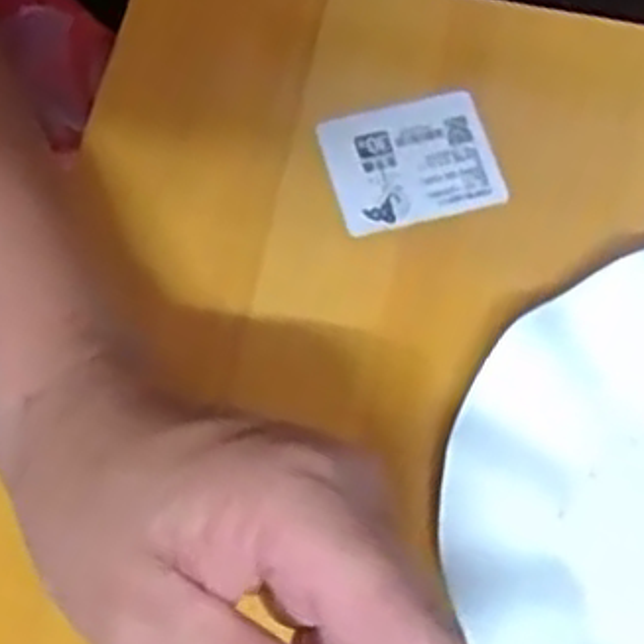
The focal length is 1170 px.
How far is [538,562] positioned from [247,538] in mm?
131

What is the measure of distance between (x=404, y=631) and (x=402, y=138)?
0.746 ft

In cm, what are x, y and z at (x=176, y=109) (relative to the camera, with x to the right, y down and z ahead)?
(-5.3, -7.7, 42.5)

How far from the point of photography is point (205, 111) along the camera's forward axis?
1.378 feet

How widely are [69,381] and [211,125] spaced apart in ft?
0.495

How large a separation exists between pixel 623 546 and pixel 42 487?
185 mm

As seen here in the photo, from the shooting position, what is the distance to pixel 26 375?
0.991 feet

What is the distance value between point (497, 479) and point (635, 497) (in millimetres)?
48

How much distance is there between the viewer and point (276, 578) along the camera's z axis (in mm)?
258

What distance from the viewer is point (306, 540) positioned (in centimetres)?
25.4

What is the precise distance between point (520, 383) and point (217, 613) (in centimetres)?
14.7

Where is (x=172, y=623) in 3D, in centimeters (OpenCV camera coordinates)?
(-3.4, 6.8, 26.4)

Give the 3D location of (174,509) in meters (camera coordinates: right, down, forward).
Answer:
(-0.033, 0.042, 0.263)

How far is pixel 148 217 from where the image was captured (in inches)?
16.33

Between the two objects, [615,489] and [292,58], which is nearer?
[615,489]

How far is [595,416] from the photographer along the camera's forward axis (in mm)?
380

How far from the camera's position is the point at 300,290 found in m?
0.405

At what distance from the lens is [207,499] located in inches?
10.27

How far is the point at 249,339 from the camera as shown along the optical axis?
1.292ft
